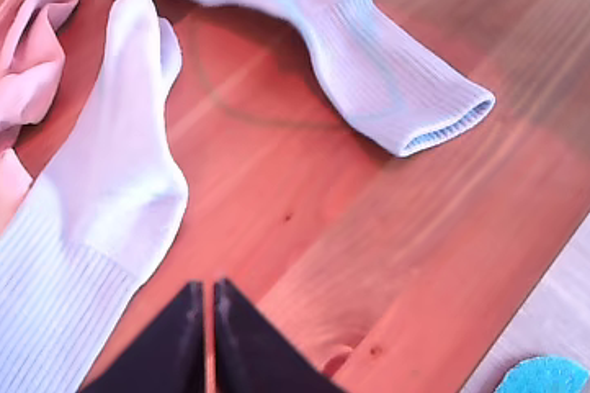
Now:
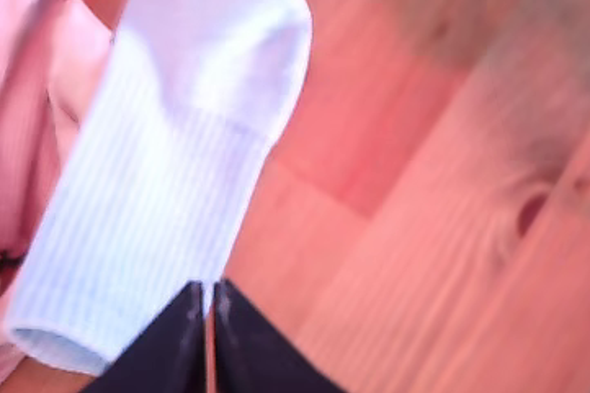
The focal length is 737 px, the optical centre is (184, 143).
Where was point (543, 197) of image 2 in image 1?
[344, 357]
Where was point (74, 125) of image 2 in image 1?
out of view
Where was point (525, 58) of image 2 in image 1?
[348, 247]
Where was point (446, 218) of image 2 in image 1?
hidden
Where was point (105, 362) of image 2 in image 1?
out of view
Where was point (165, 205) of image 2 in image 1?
[45, 319]
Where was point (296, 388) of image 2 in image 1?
on the gripper
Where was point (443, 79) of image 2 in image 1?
[284, 254]
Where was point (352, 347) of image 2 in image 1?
out of view
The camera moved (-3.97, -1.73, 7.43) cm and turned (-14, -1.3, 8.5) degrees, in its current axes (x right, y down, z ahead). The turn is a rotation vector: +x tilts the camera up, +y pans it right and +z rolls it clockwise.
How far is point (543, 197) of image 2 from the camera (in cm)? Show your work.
Same point in image 1: (344, 357)
Lens distortion: small
Corrected for the turn = (344, 357) rotated by (14, 1.3, -8.5) degrees = (372, 146)
Parallax in x = 372 − 543 = -171 px
Pixels from centre = 372 − 184 = 188 px
Depth = (focal length × move right − pixels from centre × move ahead) ÷ parallax = (737 × (-3.97) − 188 × 7.43) ÷ (-171) = (-2925.89 − 1396.84) ÷ (-171) = -4322.73 ÷ (-171) = 25.3 cm
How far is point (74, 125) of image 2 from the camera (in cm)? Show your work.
Same point in image 1: out of view, so can't triangulate
Depth by eye ≈ 26.1 cm
